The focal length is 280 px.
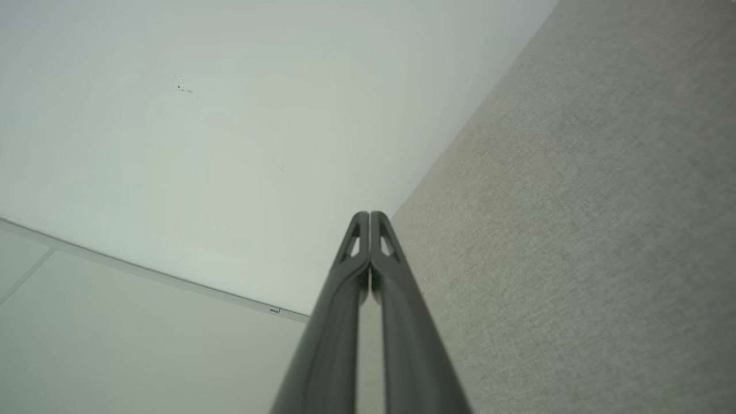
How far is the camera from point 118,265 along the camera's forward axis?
99.2 centimetres

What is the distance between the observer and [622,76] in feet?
0.64

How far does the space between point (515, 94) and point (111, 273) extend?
1.31 m

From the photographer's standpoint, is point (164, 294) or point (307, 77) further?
point (164, 294)

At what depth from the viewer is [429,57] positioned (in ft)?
1.77

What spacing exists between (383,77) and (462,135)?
251 millimetres

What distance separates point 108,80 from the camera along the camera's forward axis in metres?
0.61

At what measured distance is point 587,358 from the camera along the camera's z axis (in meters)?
0.15

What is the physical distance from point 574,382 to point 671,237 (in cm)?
9.4

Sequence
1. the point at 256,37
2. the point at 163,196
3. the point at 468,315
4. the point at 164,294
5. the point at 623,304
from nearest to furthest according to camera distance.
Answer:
1. the point at 623,304
2. the point at 468,315
3. the point at 256,37
4. the point at 163,196
5. the point at 164,294

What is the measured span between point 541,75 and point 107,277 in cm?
131.7

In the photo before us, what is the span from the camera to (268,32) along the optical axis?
1.751ft

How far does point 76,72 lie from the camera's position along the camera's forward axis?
60.1 centimetres

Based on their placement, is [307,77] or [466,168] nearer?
[466,168]

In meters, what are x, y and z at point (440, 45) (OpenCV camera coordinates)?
(0.141, -0.299, 0.527)

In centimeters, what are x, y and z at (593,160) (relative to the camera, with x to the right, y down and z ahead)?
(15.8, -3.0, 19.1)

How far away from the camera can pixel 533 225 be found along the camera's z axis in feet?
0.70

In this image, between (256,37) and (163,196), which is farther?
(163,196)

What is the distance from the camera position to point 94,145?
0.71m

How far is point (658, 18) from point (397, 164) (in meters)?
0.52

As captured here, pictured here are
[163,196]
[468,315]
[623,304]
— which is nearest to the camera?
[623,304]

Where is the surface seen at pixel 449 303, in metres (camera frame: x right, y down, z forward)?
(0.080, 0.097, 0.270)

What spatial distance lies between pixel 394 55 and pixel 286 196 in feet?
1.45
